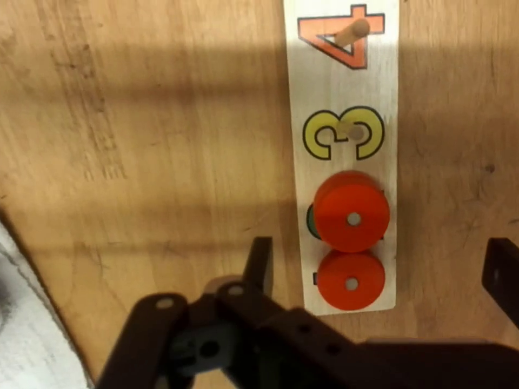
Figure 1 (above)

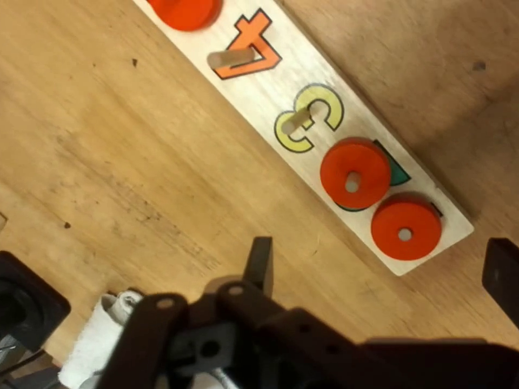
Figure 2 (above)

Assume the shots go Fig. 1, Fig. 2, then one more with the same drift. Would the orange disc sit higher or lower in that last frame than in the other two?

higher

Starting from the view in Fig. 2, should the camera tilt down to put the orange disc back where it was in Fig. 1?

no

